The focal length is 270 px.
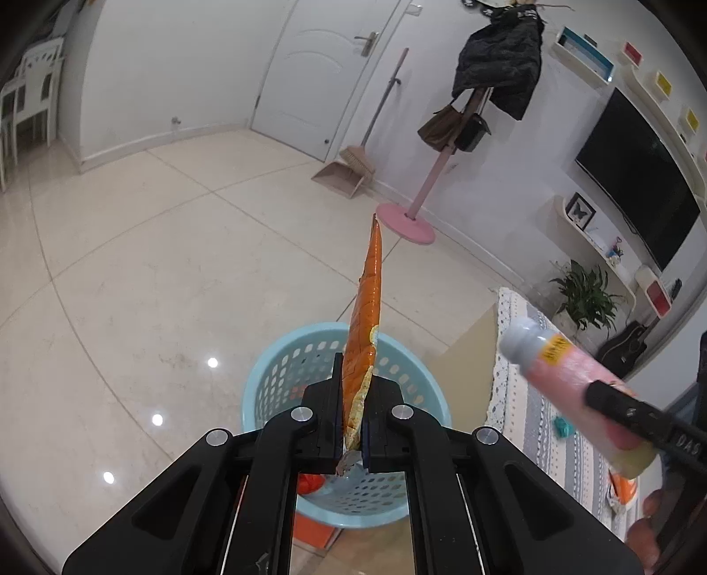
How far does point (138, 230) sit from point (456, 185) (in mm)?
1638

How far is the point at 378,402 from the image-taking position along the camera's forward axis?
0.282 feet

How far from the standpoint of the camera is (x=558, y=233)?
1302 mm

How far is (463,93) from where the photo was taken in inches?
39.51

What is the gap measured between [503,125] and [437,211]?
699mm

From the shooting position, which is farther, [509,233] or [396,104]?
[509,233]

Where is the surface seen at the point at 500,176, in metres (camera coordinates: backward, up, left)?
(-1.316, 0.679, -0.859)

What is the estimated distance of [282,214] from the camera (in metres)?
1.13

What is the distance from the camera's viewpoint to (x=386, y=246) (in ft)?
4.12

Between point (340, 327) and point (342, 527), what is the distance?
266mm

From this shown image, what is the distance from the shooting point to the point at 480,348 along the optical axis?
17.52 inches

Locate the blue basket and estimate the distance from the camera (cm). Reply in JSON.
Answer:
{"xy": [274, 367], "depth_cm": 33.2}

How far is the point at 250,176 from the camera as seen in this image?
1.26 m

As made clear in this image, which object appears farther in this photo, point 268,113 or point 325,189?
point 268,113

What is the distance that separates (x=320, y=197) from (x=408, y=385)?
1174 mm

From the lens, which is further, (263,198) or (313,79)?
(313,79)

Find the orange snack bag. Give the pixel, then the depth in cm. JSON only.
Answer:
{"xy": [369, 301], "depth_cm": 10.5}

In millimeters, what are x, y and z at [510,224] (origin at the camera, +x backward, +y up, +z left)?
(-1434, 416, -962)

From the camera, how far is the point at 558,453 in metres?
0.28
